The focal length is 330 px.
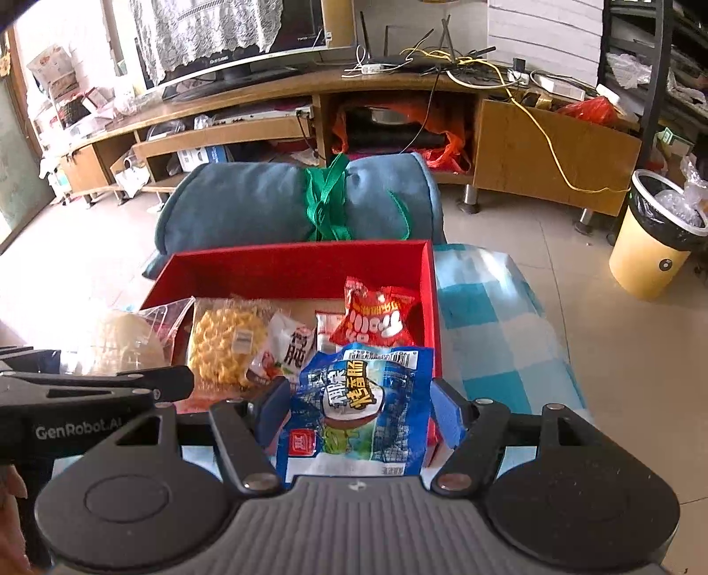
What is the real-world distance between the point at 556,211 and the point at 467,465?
1.07 m

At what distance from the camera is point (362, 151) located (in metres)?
0.78

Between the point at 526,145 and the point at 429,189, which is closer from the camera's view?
the point at 429,189

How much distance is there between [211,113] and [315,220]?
74.1cm

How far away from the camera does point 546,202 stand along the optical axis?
90.3 centimetres

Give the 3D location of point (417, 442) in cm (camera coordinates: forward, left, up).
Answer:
(11.8, -2.3, -5.2)

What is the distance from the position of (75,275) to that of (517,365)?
140.1 cm

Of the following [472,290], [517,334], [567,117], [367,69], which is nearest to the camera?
[517,334]

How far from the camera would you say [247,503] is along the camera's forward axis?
4.9 cm

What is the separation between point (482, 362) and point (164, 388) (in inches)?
9.85

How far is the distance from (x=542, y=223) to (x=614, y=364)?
0.48 meters

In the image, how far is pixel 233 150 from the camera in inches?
35.83

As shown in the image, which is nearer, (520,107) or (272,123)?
(520,107)

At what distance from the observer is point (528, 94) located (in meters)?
0.55

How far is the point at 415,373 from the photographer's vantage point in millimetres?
137

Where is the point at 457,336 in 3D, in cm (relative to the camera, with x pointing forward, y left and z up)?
(29.8, -9.3, -2.7)

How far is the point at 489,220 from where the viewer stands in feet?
2.83

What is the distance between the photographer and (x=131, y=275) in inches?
33.34

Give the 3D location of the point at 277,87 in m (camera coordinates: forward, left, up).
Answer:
(0.688, 0.204, 0.562)

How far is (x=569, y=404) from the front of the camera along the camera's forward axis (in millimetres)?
238

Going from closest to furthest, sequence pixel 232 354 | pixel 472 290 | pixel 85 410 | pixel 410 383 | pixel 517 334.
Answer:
1. pixel 85 410
2. pixel 410 383
3. pixel 232 354
4. pixel 517 334
5. pixel 472 290

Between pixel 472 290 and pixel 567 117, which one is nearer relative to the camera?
pixel 472 290

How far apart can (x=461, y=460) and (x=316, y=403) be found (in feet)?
0.26
